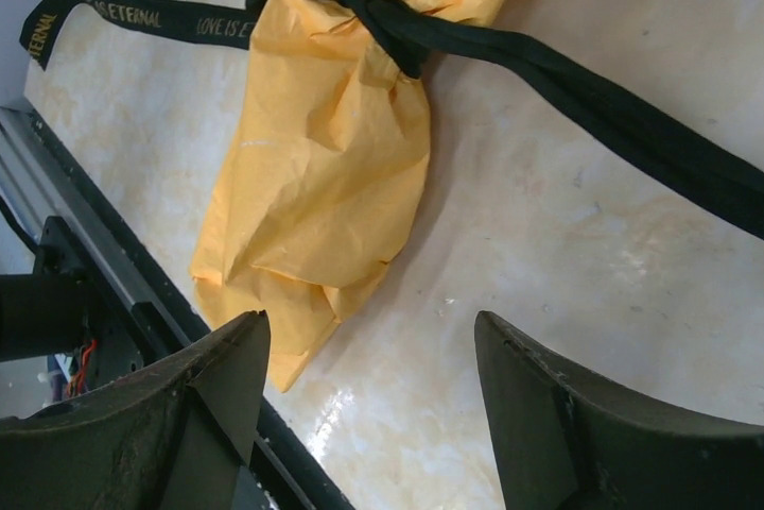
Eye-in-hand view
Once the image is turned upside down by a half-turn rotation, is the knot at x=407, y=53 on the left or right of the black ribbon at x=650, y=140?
right
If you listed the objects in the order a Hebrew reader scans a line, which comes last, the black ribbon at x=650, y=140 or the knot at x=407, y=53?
the knot
